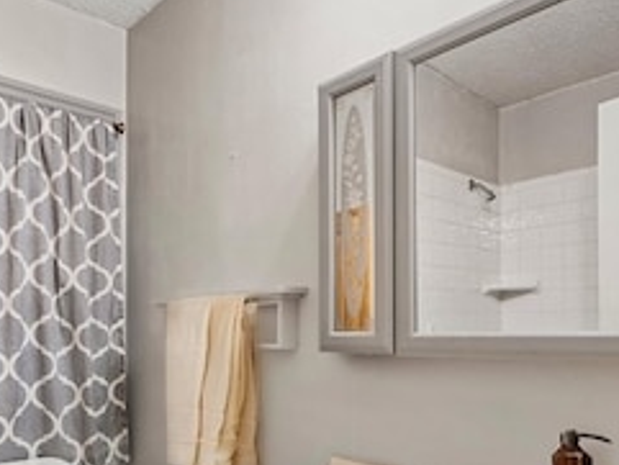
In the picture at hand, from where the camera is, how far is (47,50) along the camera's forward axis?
1.94 metres

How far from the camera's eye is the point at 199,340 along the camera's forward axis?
1.53 m

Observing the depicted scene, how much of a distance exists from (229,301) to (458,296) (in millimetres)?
633

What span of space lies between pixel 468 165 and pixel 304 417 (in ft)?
2.21

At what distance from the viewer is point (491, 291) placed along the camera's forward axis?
1.07 meters

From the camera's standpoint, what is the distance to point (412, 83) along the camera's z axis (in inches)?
47.8

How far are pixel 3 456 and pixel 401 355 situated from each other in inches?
49.5

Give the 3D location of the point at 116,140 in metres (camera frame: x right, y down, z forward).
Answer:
(-0.71, -0.30, 2.08)

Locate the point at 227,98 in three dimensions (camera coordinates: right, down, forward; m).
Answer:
(-0.25, -0.36, 1.72)

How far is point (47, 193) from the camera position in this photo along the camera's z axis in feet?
5.95

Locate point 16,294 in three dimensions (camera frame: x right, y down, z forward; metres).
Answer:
(-0.92, 0.20, 1.69)

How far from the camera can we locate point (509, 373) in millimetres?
1029

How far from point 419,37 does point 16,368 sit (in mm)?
1423

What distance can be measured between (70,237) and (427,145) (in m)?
1.22

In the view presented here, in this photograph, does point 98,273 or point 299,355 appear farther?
point 98,273

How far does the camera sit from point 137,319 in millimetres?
1953

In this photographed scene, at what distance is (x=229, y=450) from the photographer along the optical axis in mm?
1397

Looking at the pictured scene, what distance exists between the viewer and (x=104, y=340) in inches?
73.7

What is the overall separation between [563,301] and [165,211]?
1292 mm

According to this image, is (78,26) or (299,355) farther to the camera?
(78,26)
